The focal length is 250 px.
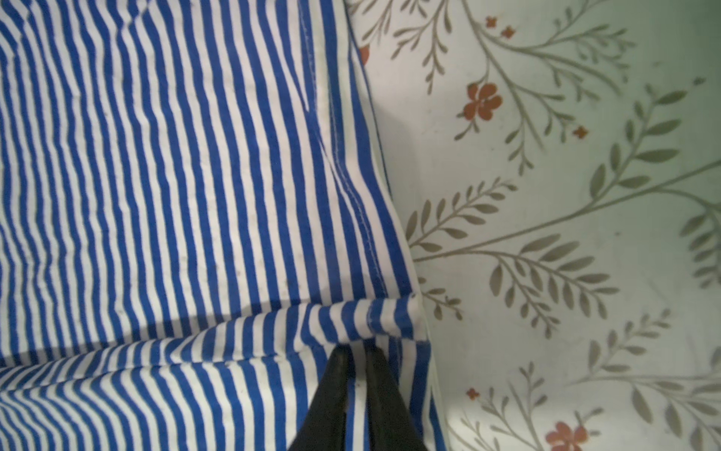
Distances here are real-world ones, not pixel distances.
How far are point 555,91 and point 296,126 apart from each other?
92mm

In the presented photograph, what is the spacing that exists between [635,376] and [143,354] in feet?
0.620

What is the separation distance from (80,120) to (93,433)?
0.462 ft

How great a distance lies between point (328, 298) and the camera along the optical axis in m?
0.098

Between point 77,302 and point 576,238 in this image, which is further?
point 77,302

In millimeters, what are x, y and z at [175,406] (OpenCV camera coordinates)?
(-82, 79, 113)

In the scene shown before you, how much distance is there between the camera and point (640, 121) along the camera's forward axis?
0.264 ft

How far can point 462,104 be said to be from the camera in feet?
0.296

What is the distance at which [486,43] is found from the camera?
0.088 metres

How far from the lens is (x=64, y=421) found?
12.5 centimetres

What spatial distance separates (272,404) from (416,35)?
148mm

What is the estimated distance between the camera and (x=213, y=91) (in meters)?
0.104

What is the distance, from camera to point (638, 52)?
80mm

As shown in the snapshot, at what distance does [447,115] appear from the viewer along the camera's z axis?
9.1 cm

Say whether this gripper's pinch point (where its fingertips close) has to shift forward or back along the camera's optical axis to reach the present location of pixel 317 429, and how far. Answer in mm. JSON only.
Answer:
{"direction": "back", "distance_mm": 35}

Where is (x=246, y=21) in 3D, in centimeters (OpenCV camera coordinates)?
(-4.5, -7.4, 10.0)

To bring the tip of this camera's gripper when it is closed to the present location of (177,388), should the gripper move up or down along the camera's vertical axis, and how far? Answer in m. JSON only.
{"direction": "down", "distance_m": 0.019}

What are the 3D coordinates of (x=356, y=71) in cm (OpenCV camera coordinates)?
(-0.1, -5.2, 9.5)

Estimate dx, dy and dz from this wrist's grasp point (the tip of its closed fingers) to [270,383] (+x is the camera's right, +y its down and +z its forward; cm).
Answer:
(-3.5, 1.3, 1.0)

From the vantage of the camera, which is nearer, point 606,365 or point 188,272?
point 606,365

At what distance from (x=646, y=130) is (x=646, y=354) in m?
0.067

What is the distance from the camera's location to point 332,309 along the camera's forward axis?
0.310 ft

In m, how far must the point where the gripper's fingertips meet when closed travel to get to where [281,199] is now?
0.065

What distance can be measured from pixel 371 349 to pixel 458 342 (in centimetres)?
3.2

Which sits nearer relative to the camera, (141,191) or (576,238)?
(576,238)
